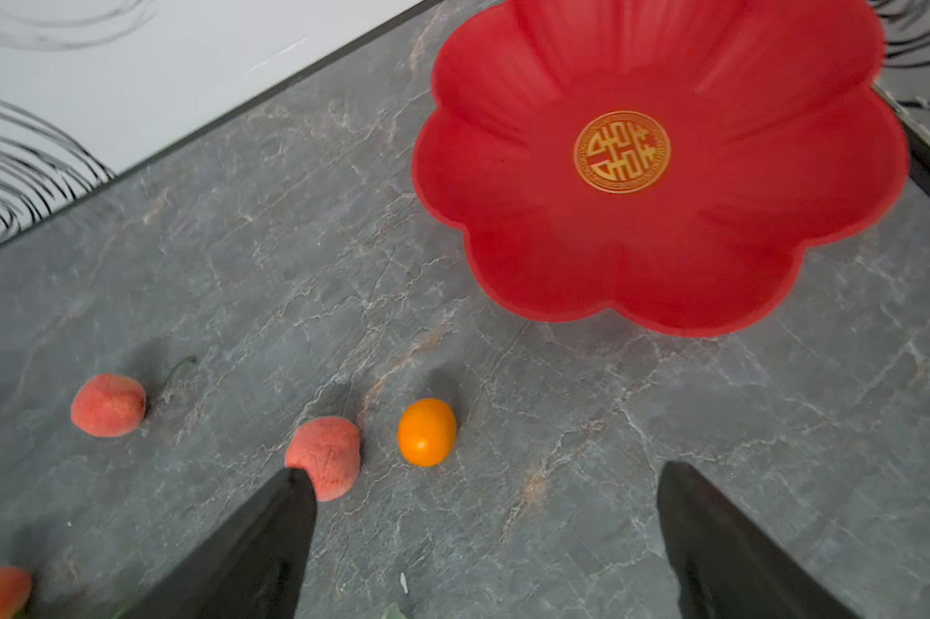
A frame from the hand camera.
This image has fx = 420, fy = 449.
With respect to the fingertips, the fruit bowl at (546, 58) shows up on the right side of the frame.
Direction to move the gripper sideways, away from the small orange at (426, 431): right.
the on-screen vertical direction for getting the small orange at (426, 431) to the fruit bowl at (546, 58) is up
